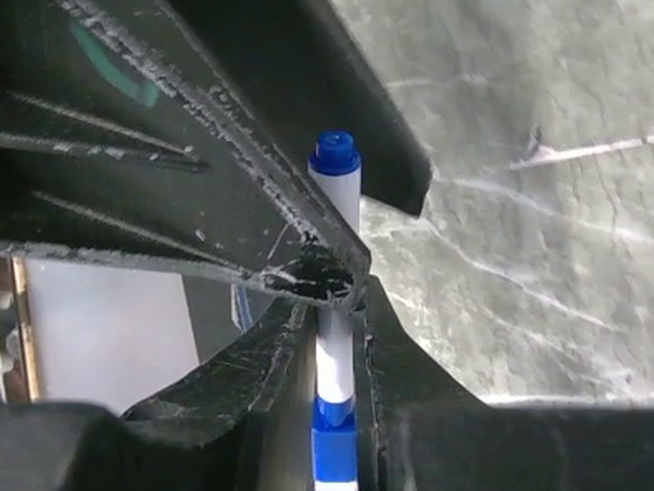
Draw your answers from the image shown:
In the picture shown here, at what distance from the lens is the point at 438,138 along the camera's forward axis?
0.777ft

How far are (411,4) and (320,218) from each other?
15.5cm

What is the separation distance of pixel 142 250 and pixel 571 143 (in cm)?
13.8

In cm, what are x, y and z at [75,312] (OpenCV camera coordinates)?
(-19.6, 5.1, 52.3)

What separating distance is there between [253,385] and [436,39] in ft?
0.582

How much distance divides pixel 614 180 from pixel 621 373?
0.198ft

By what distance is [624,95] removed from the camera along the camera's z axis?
184mm

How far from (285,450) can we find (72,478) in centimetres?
3.9

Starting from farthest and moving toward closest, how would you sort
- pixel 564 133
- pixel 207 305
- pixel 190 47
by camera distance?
pixel 207 305 → pixel 564 133 → pixel 190 47

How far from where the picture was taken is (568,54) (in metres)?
0.194

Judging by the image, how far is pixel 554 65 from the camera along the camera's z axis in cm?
19.8

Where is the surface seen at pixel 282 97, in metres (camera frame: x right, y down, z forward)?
(-0.009, -0.031, 0.137)

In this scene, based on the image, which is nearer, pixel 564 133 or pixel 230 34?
pixel 230 34

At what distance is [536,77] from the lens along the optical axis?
0.203 metres

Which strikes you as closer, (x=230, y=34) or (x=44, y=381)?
(x=230, y=34)

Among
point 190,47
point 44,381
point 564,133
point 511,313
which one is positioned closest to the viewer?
point 190,47

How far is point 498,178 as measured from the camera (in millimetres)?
221

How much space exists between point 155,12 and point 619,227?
0.153 metres

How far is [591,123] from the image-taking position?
19.3 cm

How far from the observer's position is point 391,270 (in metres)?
0.267

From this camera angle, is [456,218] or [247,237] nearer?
[247,237]

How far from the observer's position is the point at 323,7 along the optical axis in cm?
12.7

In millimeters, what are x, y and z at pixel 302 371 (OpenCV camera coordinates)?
(-3, 17, 91)
